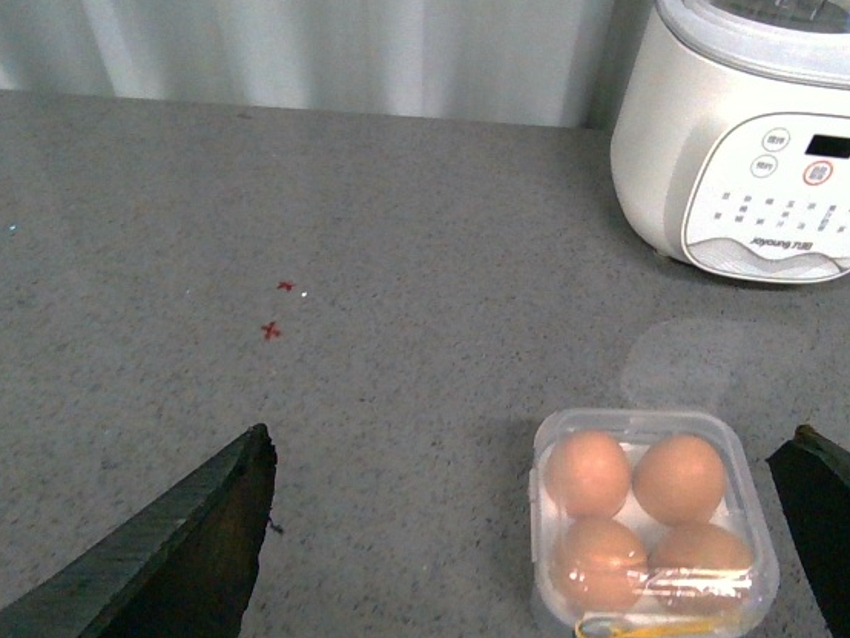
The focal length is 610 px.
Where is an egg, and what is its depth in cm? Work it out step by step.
Pixel: (678, 477)
Opposite edges: (632, 480), (724, 480)
Size in the image = 724 − 632 = 92 px
True size ≈ 4.2 cm
Distance = focal length × true size / size in the image = 610 × 4.2 / 92 = 27.8 cm
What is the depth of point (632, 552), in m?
0.253
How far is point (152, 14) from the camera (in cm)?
59.6
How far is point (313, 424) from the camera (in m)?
0.357
